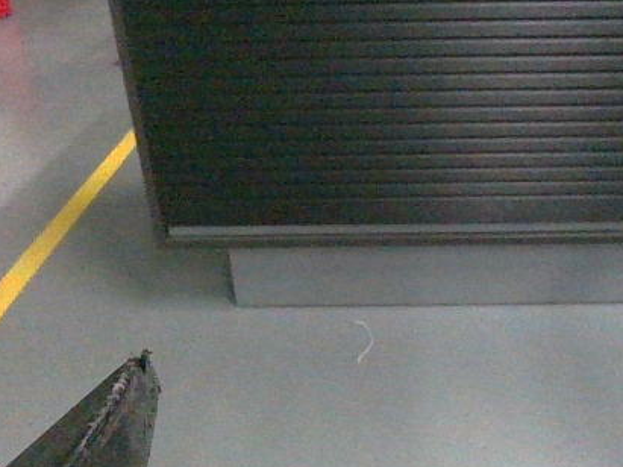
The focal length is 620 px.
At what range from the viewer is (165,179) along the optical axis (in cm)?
92.0

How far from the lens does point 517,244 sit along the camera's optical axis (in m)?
0.919

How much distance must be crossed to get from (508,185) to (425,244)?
0.152 m

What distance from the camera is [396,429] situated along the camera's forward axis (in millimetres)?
817

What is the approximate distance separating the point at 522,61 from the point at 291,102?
311mm

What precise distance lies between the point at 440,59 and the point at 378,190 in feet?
0.672

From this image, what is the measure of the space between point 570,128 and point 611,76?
0.273 ft

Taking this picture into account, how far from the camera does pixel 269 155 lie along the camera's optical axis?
0.880 m

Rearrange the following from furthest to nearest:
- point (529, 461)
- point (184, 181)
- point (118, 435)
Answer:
point (184, 181) → point (529, 461) → point (118, 435)

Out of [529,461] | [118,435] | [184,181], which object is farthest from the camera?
[184,181]

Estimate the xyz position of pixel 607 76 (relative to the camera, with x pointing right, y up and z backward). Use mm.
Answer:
(392, 209, -786)

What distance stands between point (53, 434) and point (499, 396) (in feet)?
2.804

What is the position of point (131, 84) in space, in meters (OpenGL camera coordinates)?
(-0.247, 0.206, -0.857)

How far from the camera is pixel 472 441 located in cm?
79.0

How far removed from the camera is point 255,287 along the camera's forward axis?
1053 mm

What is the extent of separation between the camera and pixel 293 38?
798 millimetres

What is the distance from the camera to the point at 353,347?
3.156ft

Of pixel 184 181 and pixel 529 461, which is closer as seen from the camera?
pixel 529 461

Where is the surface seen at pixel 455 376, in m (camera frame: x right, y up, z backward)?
(0.215, -0.214, -0.894)

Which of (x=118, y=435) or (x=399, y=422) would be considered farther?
(x=399, y=422)

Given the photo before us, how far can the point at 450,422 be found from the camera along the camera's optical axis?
82.0 cm

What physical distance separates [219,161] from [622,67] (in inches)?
22.25
